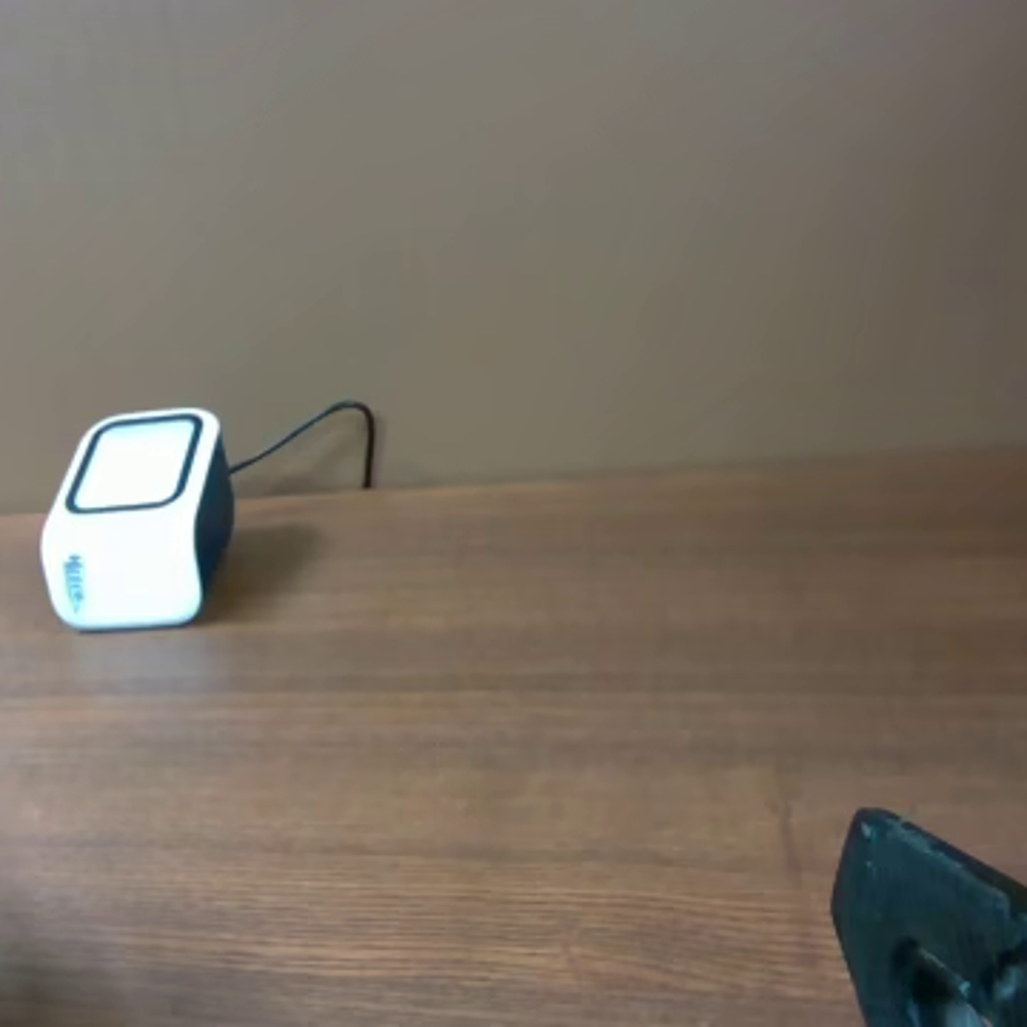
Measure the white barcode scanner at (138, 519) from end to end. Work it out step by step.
Physical span ≈ 10.3 cm
Endpoints: (47, 519), (232, 519)
Span in pixels = 232 - 47 = 185 px
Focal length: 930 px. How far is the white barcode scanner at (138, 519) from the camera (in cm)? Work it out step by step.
Distance = focal length · physical span / span in pixels = 930 · 10.3 / 185 = 51.8 cm
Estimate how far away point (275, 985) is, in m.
0.30
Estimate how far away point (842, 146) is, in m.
0.52
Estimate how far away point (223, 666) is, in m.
0.47
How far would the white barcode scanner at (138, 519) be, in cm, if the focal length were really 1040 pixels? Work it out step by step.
Distance = focal length · physical span / span in pixels = 1040 · 10.3 / 185 = 57.9 cm
